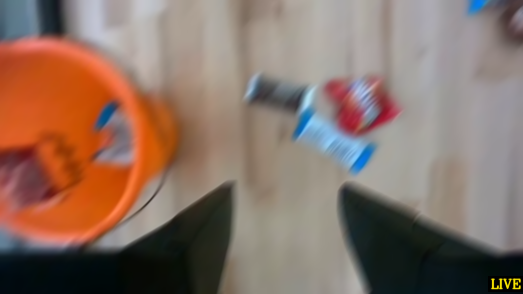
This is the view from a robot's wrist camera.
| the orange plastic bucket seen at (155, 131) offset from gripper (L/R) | 106 mm to the left |
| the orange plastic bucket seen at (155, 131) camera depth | 233 mm |
